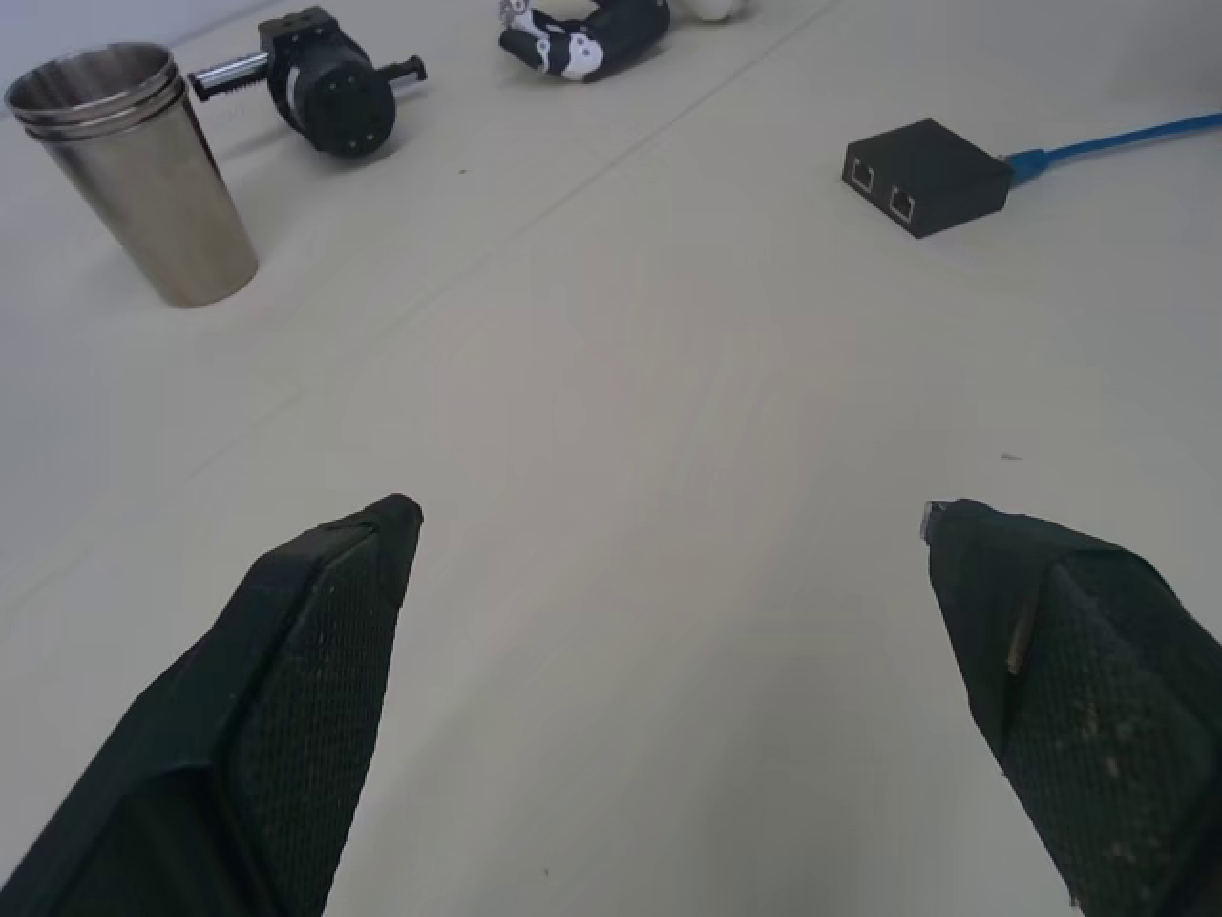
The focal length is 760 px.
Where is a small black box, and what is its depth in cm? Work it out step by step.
Location: (919, 172)
Edges: (861, 140), (986, 215)
Apparent size = sqrt((986 - 861)**2 + (215 - 140)**2) = 146 px
True size ~ 6.4 cm
Distance = focal length * true size / apparent size = 760 * 6.4 / 146 = 33.3 cm
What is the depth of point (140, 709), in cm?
6.0
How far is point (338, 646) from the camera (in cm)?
7.5
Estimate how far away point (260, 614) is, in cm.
6.8
